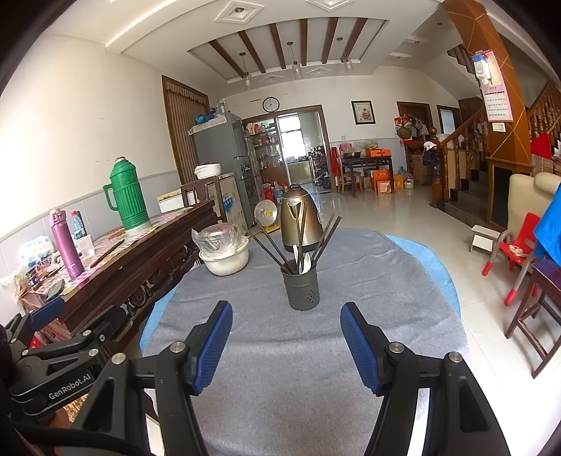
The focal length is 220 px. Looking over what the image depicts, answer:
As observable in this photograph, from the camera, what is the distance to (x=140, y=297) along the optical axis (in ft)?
1.81

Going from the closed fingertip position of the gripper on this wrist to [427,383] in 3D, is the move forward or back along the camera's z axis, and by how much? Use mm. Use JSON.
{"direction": "back", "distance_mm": 68}

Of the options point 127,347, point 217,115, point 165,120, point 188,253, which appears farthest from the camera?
point 217,115

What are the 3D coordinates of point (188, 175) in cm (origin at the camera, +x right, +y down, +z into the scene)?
(-127.7, -95.7, 259.4)

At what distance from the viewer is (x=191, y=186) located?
5.575 feet

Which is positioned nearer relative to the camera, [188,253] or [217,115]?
[188,253]

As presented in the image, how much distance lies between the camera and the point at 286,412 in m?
0.26

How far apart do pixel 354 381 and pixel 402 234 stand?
2.14 m

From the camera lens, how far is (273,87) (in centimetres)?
370.5

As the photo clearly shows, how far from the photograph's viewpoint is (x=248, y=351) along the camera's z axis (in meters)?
0.39

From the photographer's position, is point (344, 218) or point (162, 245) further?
point (344, 218)

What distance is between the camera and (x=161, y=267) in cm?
67.0

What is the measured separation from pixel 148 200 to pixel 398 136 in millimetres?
4872

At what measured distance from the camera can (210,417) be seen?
25.6 centimetres

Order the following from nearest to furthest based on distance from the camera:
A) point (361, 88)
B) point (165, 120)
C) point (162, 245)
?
1. point (162, 245)
2. point (165, 120)
3. point (361, 88)

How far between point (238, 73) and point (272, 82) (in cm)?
99.9

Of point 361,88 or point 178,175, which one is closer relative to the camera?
point 178,175

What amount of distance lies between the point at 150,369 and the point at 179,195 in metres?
1.96

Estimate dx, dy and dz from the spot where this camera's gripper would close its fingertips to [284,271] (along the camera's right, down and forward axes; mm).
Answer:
(2, 17, 344)

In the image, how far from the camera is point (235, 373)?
34.2 cm

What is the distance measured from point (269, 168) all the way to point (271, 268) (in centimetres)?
422.0

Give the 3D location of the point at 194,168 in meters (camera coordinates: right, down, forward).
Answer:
(-1.273, -1.132, 2.769)

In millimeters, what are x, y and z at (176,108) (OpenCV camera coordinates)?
(-1487, -1928, 2285)

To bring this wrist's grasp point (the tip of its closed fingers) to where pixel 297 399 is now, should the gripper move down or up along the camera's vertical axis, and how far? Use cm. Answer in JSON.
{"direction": "down", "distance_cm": 20.2}

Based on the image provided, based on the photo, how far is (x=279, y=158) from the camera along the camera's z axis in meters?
4.45

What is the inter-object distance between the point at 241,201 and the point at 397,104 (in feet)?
13.45

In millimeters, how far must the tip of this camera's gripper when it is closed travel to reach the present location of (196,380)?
77
